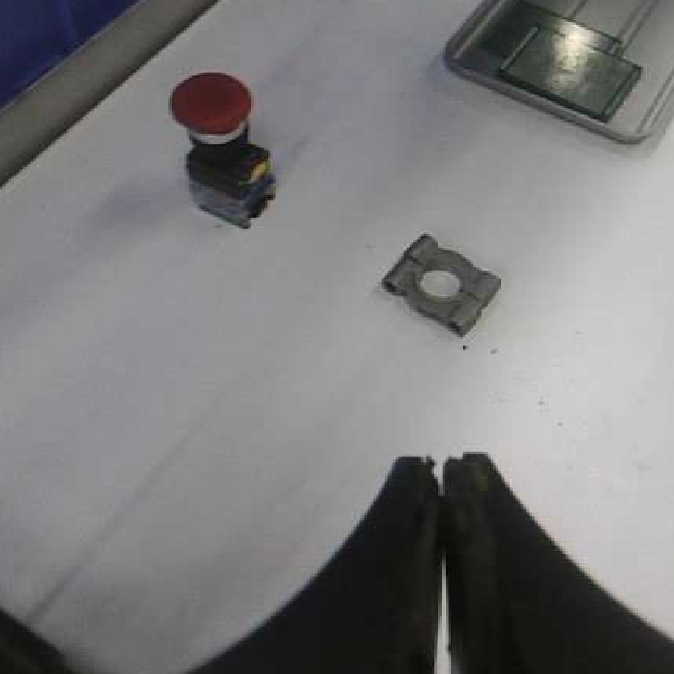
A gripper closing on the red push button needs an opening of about 0.037 m.
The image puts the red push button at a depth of 0.369 m.
